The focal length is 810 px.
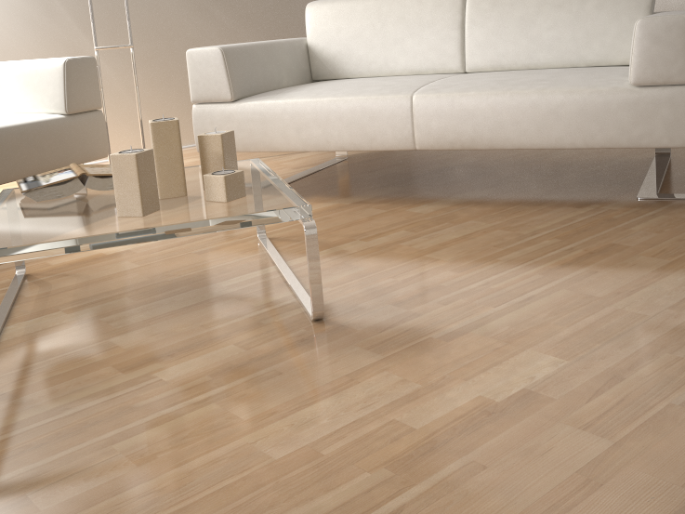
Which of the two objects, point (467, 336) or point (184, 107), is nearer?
point (467, 336)

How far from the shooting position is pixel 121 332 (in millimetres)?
1834

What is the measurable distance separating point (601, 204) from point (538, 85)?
0.43m

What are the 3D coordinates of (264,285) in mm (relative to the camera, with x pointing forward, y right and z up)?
(2052, -191, -68)

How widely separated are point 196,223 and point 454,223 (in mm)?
1010

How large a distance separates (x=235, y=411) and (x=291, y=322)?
39 cm

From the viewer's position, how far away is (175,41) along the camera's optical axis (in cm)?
448

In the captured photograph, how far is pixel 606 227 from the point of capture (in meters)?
2.27

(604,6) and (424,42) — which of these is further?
(424,42)

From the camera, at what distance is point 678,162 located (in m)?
3.05

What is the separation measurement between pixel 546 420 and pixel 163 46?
3.70 meters

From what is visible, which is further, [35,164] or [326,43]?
[326,43]

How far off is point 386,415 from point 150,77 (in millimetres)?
3501

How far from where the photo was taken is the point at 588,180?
2876 millimetres

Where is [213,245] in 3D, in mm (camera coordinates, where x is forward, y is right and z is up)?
(2472, -384, 37)

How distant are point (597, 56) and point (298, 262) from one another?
57.7 inches

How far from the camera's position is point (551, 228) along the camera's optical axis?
2317 millimetres

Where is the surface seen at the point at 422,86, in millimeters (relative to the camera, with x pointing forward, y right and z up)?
(2719, 271, 577)

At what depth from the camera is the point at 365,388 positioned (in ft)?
4.76

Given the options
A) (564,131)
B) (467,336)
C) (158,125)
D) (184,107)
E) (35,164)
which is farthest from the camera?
(184,107)

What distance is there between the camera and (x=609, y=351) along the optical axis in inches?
58.6

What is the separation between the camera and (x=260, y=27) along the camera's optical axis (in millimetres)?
4808

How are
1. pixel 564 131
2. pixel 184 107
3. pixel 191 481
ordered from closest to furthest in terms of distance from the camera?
pixel 191 481
pixel 564 131
pixel 184 107
